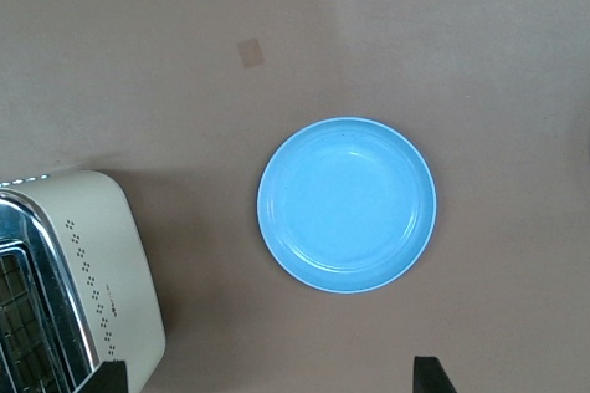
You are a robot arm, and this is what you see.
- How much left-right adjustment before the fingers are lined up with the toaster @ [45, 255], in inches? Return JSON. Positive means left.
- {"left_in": 7.8}
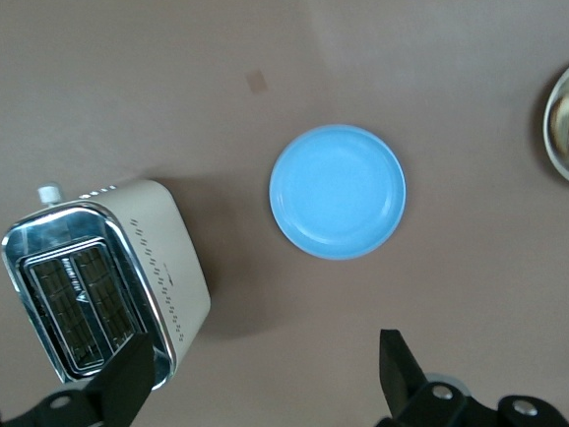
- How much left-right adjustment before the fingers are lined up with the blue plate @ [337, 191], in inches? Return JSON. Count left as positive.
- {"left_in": -2.9}
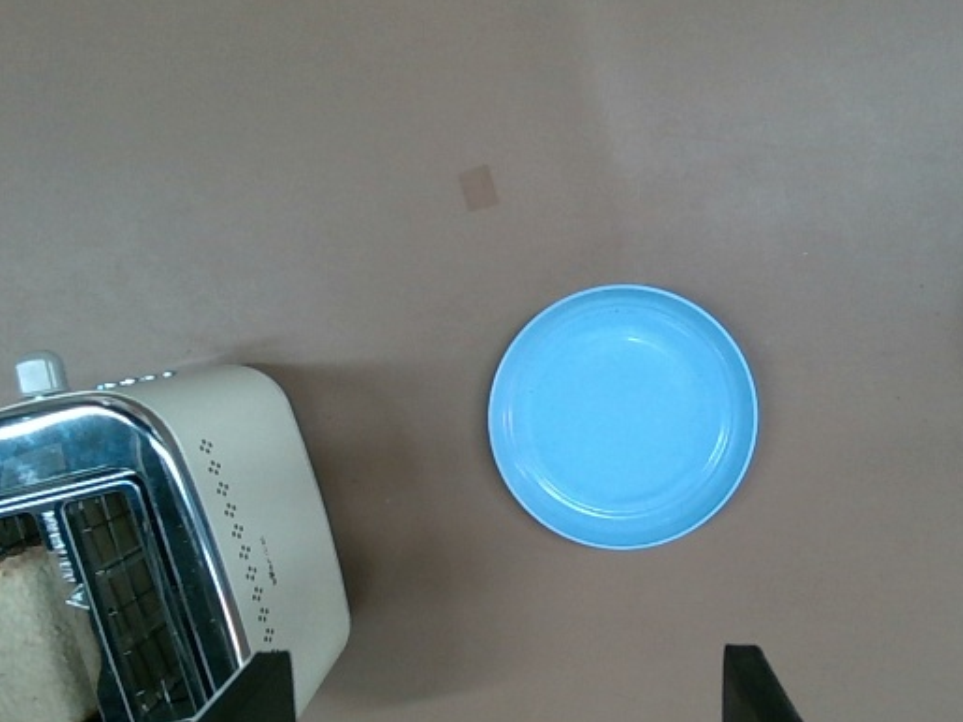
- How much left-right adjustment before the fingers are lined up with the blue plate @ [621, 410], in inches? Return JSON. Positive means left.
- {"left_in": -2.2}
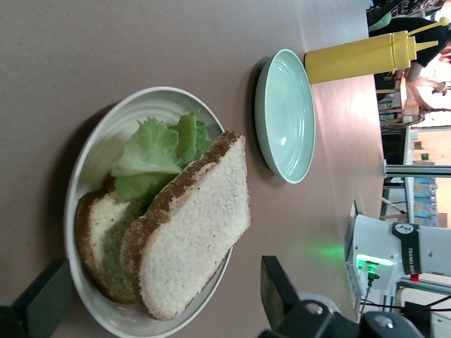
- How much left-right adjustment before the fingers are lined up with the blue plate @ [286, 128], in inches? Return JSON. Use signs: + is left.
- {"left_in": -6.6}
